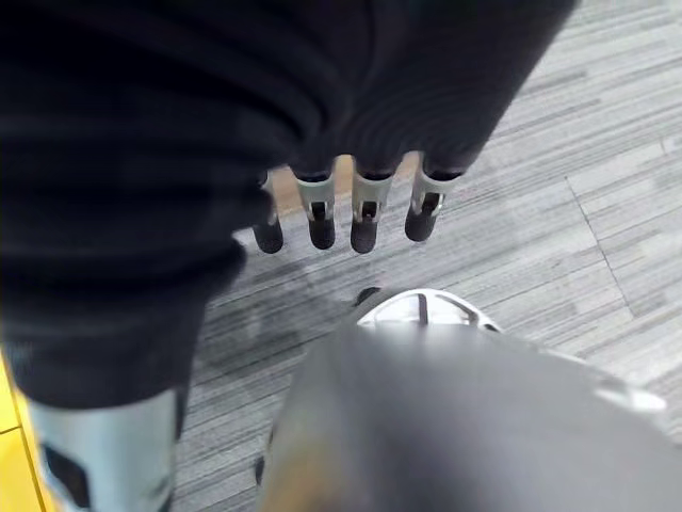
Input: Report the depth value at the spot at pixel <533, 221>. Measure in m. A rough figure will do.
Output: ~0.60m
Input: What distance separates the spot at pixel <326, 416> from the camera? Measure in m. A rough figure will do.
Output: ~0.13m
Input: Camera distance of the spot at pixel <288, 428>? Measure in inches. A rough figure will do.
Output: ~5in
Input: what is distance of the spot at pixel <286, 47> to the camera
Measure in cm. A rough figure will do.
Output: ~6cm
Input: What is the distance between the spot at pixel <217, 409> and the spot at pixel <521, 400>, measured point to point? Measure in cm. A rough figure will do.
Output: ~53cm
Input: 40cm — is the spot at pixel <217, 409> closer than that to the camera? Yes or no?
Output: No
